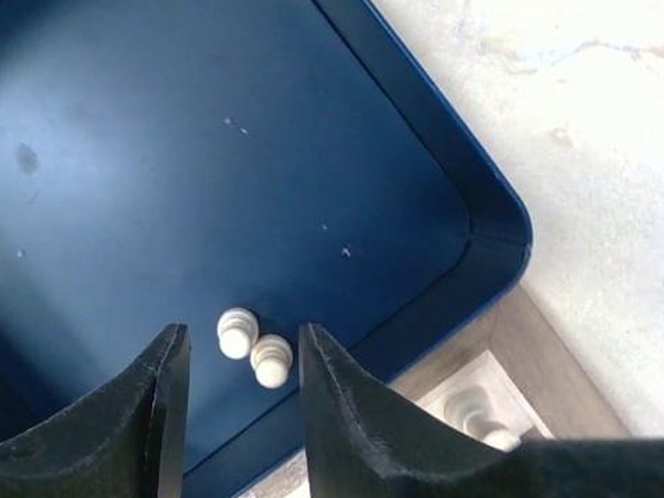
<question>How far away does the dark blue tray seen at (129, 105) sit from the point where this was shot in inches? Number only.</question>
<answer>8.9</answer>
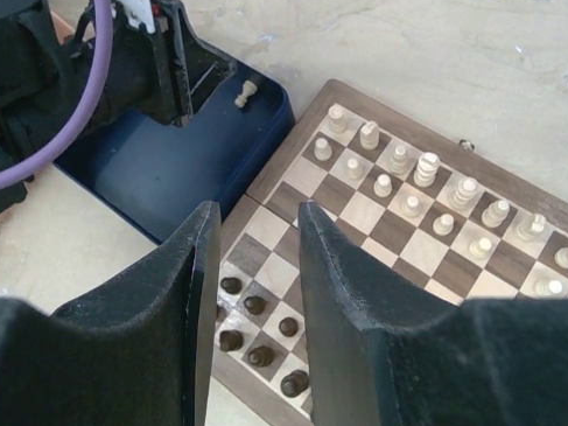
<question>How far away does the chessboard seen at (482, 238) sit from the point where this was shot in inches? Number only.</question>
<answer>16.1</answer>
